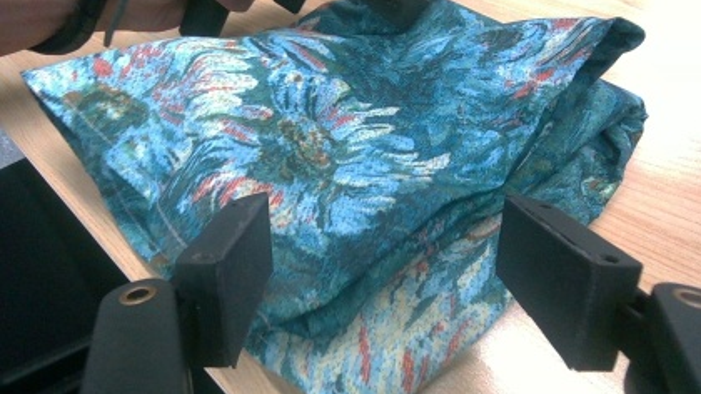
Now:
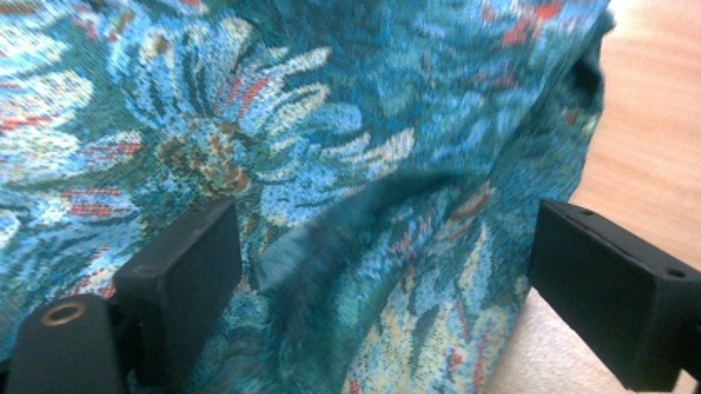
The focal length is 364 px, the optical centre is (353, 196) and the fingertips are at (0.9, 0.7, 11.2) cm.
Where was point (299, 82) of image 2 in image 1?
[375, 121]
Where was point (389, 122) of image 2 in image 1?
[433, 149]
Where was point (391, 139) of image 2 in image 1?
[433, 158]
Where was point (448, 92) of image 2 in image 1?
[474, 127]
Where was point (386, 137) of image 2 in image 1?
[430, 157]
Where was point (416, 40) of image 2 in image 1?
[456, 98]
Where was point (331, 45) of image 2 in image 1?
[401, 106]
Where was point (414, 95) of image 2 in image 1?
[451, 131]
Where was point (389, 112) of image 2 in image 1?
[434, 143]
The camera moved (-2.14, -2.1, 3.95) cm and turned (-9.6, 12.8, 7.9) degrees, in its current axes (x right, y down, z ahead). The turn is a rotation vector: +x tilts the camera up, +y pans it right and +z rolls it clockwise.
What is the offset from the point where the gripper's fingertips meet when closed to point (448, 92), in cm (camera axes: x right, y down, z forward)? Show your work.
Same point in image 1: (474, 127)
Lens distortion: small
Without the rotation = (474, 127) rotated by (9.6, -12.8, -7.9) degrees = (378, 55)
Disparity in x = 378 - 448 = -70 px
Pixels from centre = 378 - 353 = 25 px
Depth = (focal length * move right - pixels from centre * move ahead) / disparity = (364 * (-2.14) - 25 * 3.95) / (-70) = (-778.96 - 98.75) / (-70) = -877.71 / (-70) = 12.5 cm
Right of the camera = (x - centre x) * depth / focal length = (448 - 353) * 12.5 / 364 = 3.3 cm
Down from the camera = (y - centre y) * depth / focal length = (92 - 196) * 12.5 / 364 = -3.6 cm
Offset = (right, down, depth) - fingertips = (3.3, -3.6, 12.5) - (0.9, 0.7, 11.2) = (2.4, -4.3, 1.3) cm
Would closing now pinch that exact spot? no
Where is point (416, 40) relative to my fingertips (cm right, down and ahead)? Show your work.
Same point in image 1: (456, 98)
Lens distortion: small
Without the rotation = (456, 98) rotated by (9.6, -12.8, -7.9) degrees = (357, 25)
Disparity in x = 357 - 416 = -59 px
Pixels from centre = 357 - 353 = 4 px
Depth = (focal length * move right - pixels from centre * move ahead) / disparity = (364 * (-2.14) - 4 * 3.95) / (-59) = (-778.96 - 15.8) / (-59) = -794.76 / (-59) = 13.5 cm
Right of the camera = (x - centre x) * depth / focal length = (416 - 353) * 13.5 / 364 = 2.3 cm
Down from the camera = (y - centre y) * depth / focal length = (40 - 196) * 13.5 / 364 = -5.8 cm
Offset = (right, down, depth) - fingertips = (2.3, -5.8, 13.5) - (0.9, 0.7, 11.2) = (1.4, -6.5, 2.3) cm
Would closing now pinch that exact spot? no
